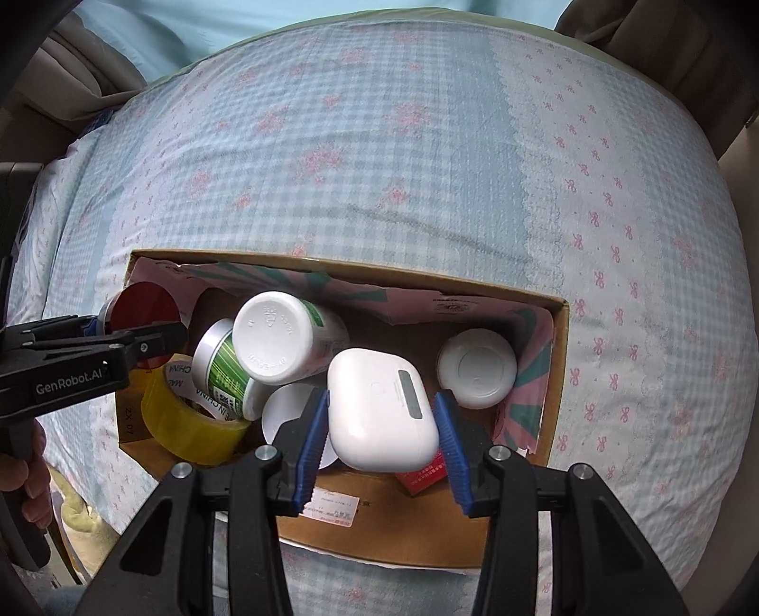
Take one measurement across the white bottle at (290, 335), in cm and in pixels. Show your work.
Physical size ≈ 4.7 cm
Opposite edges: (271, 385), (304, 300)
Size in pixels = √((304 - 271)² + (385 - 300)²) = 91 px
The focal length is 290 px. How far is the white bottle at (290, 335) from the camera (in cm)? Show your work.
Depth = focal length · physical size / size in pixels = 290 · 4.7 / 91 = 15.0 cm
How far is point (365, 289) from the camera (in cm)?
15.6
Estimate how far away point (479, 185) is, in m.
0.23
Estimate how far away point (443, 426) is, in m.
0.10
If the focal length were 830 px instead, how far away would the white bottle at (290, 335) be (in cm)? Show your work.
Depth = focal length · physical size / size in pixels = 830 · 4.7 / 91 = 42.9 cm
